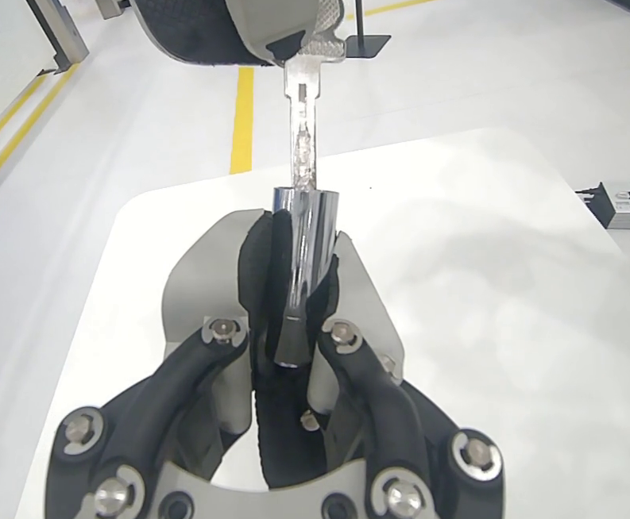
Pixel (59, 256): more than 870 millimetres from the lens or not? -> yep
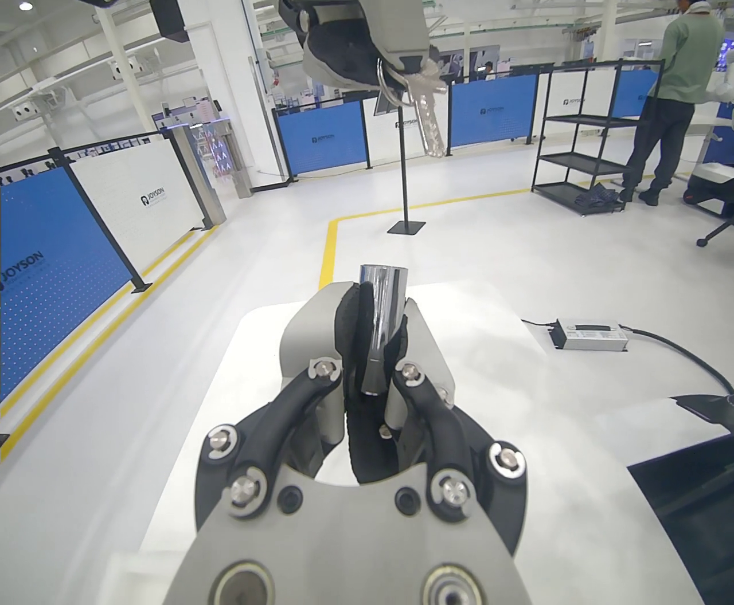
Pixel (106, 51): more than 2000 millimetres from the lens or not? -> yep
